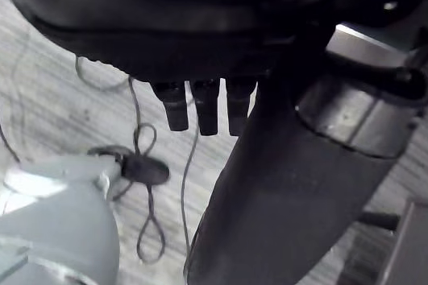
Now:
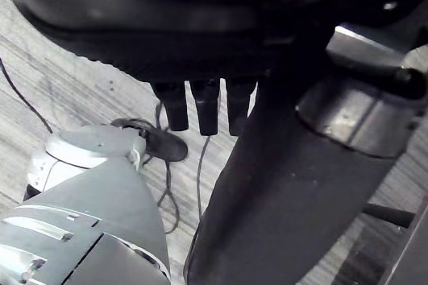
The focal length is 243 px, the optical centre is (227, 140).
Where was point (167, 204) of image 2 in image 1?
[151, 230]
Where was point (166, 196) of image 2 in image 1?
[150, 222]
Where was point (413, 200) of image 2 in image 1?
[399, 202]
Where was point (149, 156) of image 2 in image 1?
[129, 182]
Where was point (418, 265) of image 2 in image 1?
[409, 266]
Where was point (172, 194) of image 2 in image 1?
[156, 219]
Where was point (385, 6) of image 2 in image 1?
on the gripper
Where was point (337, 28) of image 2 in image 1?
on the gripper
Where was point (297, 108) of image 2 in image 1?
on the gripper
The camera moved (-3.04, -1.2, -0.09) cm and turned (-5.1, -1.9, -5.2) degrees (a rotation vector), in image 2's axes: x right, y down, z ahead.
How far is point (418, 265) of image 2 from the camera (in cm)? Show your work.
In image 1: (409, 266)
Lens distortion: small
Without the rotation = (409, 266) rotated by (5.1, 1.9, 5.2) degrees = (402, 258)
Parallax in x = 402 − 418 = -16 px
Pixels from centre = 402 − 227 = 175 px
Depth = (focal length × move right − pixels from centre × move ahead) / parallax = (243 × (-3.04) − 175 × (-0.09)) / (-16) = (-738.72 − (-15.75)) / (-16) = -722.97 / (-16) = 45.2 cm
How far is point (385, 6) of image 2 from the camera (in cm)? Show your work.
In image 1: it moves with the camera, so can't triangulate
Estimated depth ≈ 4.2 cm
